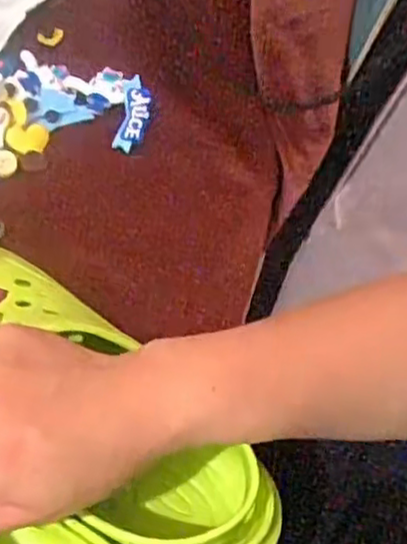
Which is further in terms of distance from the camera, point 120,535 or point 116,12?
point 116,12

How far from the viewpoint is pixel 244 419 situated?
33.0 centimetres

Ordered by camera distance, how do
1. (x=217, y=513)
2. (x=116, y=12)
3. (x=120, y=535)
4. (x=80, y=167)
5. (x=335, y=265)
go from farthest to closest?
1. (x=335, y=265)
2. (x=116, y=12)
3. (x=80, y=167)
4. (x=217, y=513)
5. (x=120, y=535)

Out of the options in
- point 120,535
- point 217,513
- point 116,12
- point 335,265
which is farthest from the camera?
point 335,265

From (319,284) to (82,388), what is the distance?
49.27 inches

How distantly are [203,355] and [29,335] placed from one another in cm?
8.4

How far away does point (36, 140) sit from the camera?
0.501 m

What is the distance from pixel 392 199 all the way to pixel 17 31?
101.9cm

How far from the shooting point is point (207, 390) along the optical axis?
1.053 ft

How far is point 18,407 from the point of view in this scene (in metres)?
0.279

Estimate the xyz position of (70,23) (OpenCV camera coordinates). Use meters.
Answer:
(-0.114, -0.209, 0.598)

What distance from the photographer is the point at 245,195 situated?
0.530m

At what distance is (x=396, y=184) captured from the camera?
1418 mm

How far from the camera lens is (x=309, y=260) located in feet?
4.952

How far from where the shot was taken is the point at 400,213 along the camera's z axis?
1.454 m

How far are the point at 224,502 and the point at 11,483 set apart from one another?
0.145m

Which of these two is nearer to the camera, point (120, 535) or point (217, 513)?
point (120, 535)

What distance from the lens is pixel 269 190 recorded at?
0.529 metres

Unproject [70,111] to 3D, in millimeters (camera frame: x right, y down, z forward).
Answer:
(-100, -119, 523)

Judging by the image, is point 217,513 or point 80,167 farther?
point 80,167

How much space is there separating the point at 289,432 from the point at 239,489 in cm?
5.4

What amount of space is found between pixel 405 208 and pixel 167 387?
1222mm

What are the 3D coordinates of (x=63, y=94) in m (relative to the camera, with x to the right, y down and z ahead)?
(-0.107, -0.134, 0.530)
